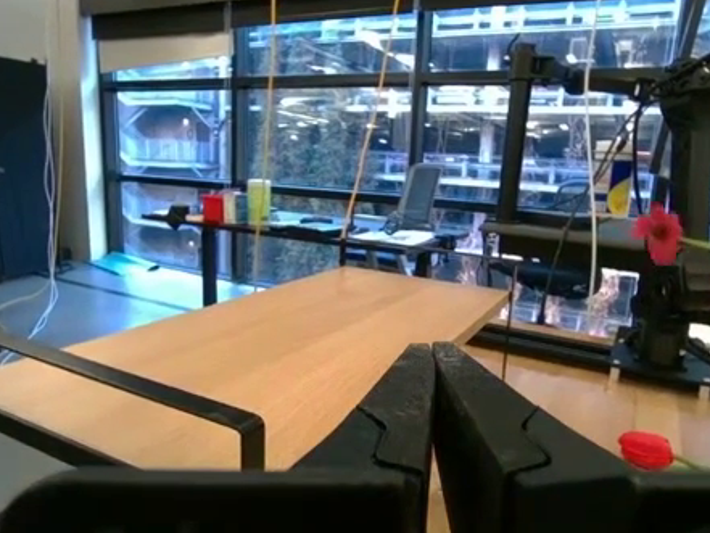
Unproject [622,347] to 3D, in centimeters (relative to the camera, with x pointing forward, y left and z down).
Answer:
(73.2, -38.9, 11.7)

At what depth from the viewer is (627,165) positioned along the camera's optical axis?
1.32 m

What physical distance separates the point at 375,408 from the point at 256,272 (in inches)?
122.17

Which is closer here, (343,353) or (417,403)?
(417,403)

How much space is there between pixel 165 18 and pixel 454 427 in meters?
4.14

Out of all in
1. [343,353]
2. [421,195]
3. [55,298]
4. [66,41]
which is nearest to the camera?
[343,353]

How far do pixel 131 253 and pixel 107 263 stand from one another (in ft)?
0.60

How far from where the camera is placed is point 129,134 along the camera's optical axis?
3953 millimetres

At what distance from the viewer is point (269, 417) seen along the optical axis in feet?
0.81

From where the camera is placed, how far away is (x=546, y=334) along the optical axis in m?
0.81

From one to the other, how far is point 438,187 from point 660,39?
1.52 meters

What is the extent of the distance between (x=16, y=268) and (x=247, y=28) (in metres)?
2.23

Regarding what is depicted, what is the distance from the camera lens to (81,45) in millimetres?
3799

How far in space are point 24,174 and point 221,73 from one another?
1473 mm

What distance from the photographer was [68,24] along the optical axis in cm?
375.5

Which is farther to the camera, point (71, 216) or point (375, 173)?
point (71, 216)

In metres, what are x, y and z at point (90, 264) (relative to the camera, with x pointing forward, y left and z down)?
(3.977, 1.959, -0.009)

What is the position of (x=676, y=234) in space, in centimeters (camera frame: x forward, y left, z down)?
(62.2, -40.0, -4.0)

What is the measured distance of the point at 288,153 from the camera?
3.59 metres

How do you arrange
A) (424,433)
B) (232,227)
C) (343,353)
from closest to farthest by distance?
(424,433) → (343,353) → (232,227)

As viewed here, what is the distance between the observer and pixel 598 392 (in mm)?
642

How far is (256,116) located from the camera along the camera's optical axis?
3618 millimetres

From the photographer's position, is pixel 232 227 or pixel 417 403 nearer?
pixel 417 403
